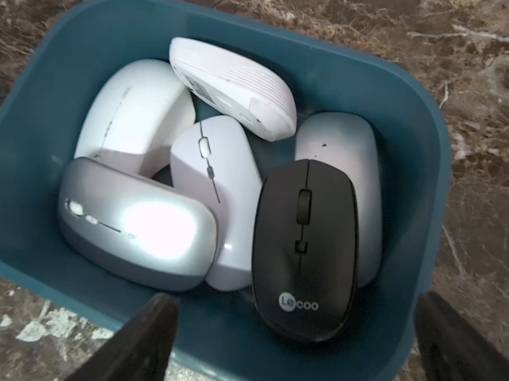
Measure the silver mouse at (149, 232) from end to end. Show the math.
Actual span ≈ 10.5 cm
Endpoints: (58, 201), (214, 255)
Span in the image = √((214 - 58)² + (255 - 201)²) = 165 px
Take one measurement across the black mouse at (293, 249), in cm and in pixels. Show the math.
Actual span ≈ 5.5 cm
Endpoints: (253, 247), (358, 253)
Span in the image = √((358 - 253)² + (253 - 247)²) = 105 px
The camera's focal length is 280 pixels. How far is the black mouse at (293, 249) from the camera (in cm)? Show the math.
Distance from the camera = focal length × actual span / span in the image = 280 × 5.5 / 105 = 14.7 cm
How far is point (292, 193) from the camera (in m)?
0.15
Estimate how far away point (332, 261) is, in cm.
14.3
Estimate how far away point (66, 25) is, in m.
0.18
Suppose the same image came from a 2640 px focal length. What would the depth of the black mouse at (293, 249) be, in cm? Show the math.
Distance from the camera = focal length × actual span / span in the image = 2640 × 5.5 / 105 = 138.3 cm
